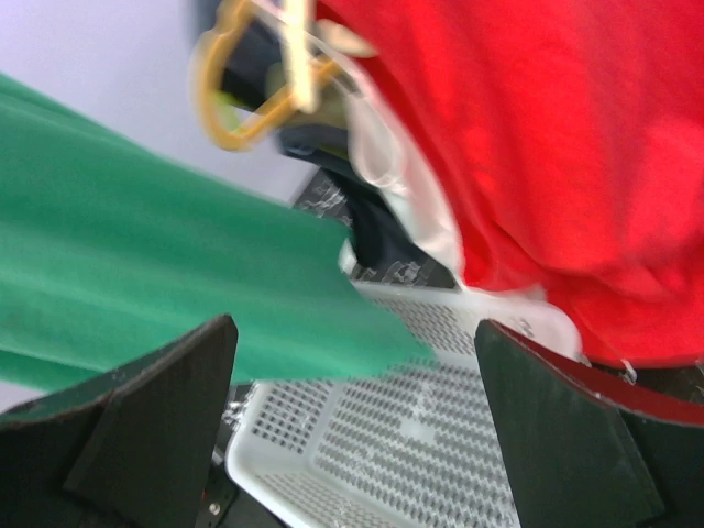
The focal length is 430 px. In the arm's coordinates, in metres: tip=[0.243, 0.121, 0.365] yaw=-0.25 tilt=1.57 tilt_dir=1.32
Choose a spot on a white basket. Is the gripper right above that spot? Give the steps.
White basket: at (397, 450)
Where the gripper would land: (575, 506)
Gap right in the picture ~ -0.174 m
Gap up in the picture ~ 0.077 m
Picture right, in the arm's axes = (cos(yaw), sin(yaw)) = (cos(-0.25), sin(-0.25)) = (0.969, -0.247)
Picture up, in the arm's axes = (-sin(yaw), cos(yaw)) = (0.247, 0.969)
Move = gap right * picture right + gap up * picture up = -0.174 * (0.969, -0.247) + 0.077 * (0.247, 0.969) = (-0.150, 0.118) m
Goal = tip + move = (0.243, 0.121) + (-0.150, 0.118) = (0.093, 0.239) m
Distance to move = sqrt((-0.150)**2 + 0.118**2) = 0.191 m
Lined up (within 0.02 m)? 0.191 >= 0.02, so no
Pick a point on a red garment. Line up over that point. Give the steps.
Red garment: at (553, 112)
Where the gripper would land: (575, 506)
Gap right in the picture ~ 0.096 m, ignoring height (the point only appears left of the landing spot because of the viewpoint)
Gap up in the picture ~ 0.163 m
Picture right, in the arm's axes = (cos(yaw), sin(yaw)) = (cos(-0.25), sin(-0.25)) = (0.969, -0.247)
Picture up, in the arm's axes = (-sin(yaw), cos(yaw)) = (0.247, 0.969)
Move = gap right * picture right + gap up * picture up = 0.096 * (0.969, -0.247) + 0.163 * (0.247, 0.969) = (0.133, 0.134) m
Goal = tip + move = (0.243, 0.121) + (0.133, 0.134) = (0.376, 0.255) m
Distance to move = sqrt(0.133**2 + 0.134**2) = 0.189 m
Lined up before the move (within 0.02 m)? 0.189 >= 0.02, so no
